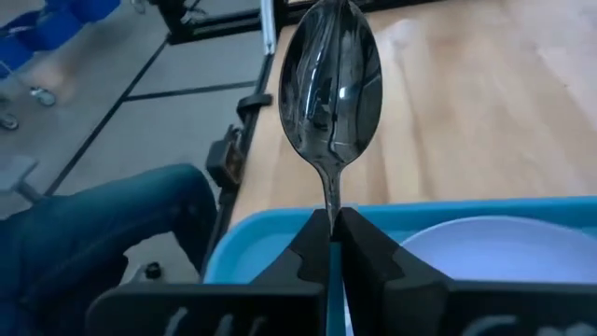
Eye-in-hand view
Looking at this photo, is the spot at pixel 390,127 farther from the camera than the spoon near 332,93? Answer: yes
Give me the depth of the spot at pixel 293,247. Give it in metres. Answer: 0.074 metres
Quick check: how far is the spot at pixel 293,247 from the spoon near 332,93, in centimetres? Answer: 5.5 centimetres
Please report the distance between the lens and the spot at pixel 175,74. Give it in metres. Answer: 2.546 metres
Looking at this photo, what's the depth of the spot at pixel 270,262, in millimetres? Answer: 311 millimetres
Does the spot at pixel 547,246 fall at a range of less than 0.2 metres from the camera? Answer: no
